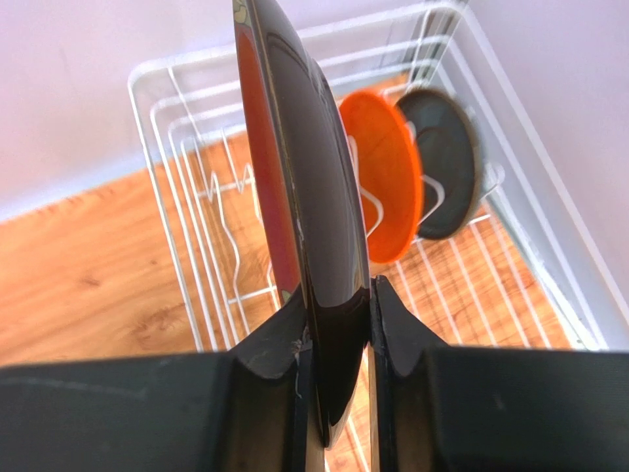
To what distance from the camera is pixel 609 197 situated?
35.3cm

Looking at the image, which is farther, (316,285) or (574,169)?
(574,169)

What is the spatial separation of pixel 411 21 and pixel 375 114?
0.152 m

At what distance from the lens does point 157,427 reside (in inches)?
1.27

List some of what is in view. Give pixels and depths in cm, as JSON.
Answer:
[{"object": "dark red plate", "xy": [308, 197], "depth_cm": 11.2}]

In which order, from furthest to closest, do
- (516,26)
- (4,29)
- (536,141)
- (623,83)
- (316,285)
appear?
(536,141) → (516,26) → (623,83) → (4,29) → (316,285)

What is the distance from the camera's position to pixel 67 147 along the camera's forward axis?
0.383 m

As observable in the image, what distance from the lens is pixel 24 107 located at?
0.332 m

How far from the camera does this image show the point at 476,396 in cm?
3.1

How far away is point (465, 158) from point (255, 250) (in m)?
0.213

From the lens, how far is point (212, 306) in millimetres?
400

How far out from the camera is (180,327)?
1.295ft

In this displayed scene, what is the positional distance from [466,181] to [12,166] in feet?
1.255

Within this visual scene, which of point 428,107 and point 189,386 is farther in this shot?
point 428,107

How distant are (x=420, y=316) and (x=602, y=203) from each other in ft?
0.648

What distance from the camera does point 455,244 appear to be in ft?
1.425

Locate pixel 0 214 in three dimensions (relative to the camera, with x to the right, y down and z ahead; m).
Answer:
(-0.288, -0.020, 0.411)

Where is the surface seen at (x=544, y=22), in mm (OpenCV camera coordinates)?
(200, -186, 349)
